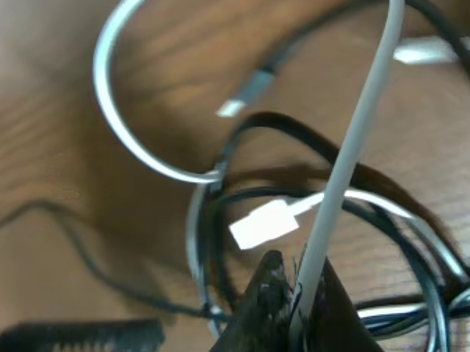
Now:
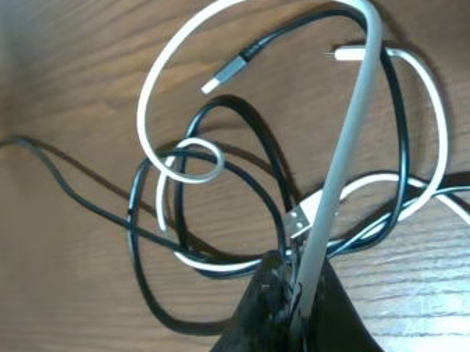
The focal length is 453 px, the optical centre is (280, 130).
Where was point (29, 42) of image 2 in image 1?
[29, 77]
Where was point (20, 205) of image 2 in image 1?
[53, 254]
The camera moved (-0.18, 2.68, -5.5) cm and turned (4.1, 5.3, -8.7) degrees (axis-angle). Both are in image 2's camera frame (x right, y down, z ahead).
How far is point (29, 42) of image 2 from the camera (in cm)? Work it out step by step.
Match in image 1: (29, 77)
Lens distortion: small
Without the rotation = (29, 77) rotated by (-4.1, -5.3, 8.7) degrees = (-17, 65)
Disparity in x = -17 - 29 = -46 px
Pixels from centre = -17 - 280 = -297 px
Depth = (focal length × move right - pixels from centre × move ahead) / disparity = (453 × (-0.18) - (-297) × (-5.5)) / (-46) = (-81.54 - 1633.5) / (-46) = -1715.04 / (-46) = 37.3 cm
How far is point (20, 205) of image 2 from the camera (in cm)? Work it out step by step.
Match in image 1: (53, 254)
Lens distortion: small
Without the rotation = (53, 254) rotated by (-4.1, -5.3, 8.7) degrees = (-28, 255)
Disparity in y = 255 - 205 = 50 px
Pixels from centre = 255 - 130 = 125 px
Depth = (focal length × move down - pixels from centre × move ahead) / disparity = (453 × 2.68 - 125 × (-5.5)) / 50 = (1214.04 - (-687.5)) / 50 = 1901.54 / 50 = 38.0 cm
